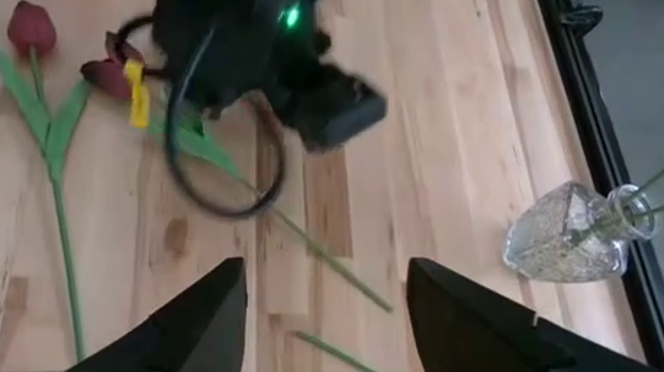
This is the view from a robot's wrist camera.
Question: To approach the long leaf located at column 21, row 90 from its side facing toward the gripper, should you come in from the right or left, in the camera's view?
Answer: Right

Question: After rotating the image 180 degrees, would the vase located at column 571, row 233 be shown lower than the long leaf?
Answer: No

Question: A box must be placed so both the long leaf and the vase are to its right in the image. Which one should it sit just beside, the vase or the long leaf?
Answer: The long leaf

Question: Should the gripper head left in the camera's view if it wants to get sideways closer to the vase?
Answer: No

